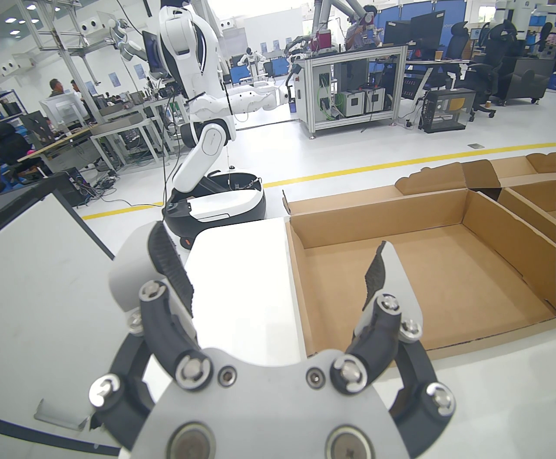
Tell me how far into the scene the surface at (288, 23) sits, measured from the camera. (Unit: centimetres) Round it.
394 cm
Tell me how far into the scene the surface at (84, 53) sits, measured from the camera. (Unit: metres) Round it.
2.88 m
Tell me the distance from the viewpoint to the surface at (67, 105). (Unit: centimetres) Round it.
293 cm
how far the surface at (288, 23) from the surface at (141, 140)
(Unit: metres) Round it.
3.71 m
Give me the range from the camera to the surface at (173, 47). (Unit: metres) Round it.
0.82 m
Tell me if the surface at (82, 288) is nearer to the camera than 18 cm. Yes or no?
No
